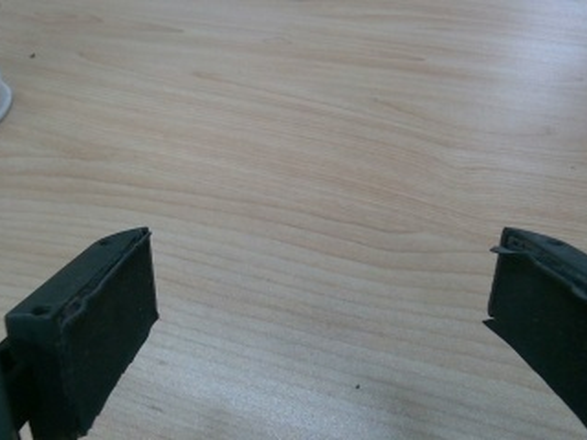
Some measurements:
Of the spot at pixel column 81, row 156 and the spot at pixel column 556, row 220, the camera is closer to the spot at pixel column 556, row 220.
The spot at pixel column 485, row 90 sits 9 in from the camera.
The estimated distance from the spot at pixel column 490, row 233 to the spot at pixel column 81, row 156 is 8 in.
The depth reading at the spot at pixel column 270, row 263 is 6 in.
